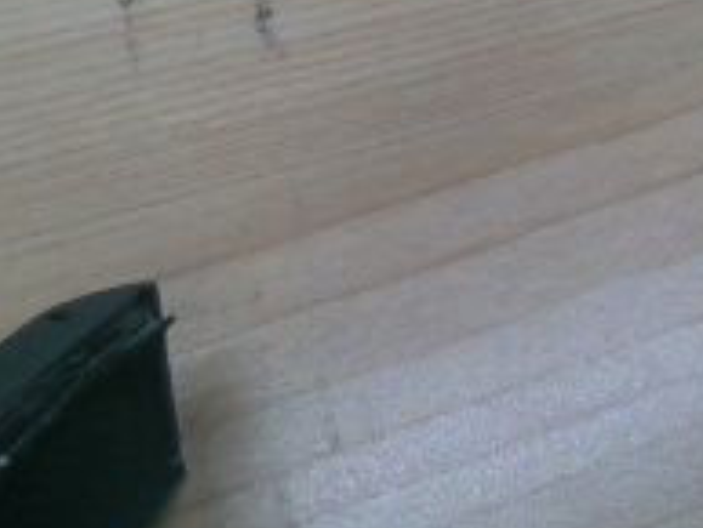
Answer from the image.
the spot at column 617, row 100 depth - 116 millimetres
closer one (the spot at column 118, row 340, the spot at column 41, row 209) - the spot at column 118, row 340
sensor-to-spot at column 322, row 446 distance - 100 millimetres
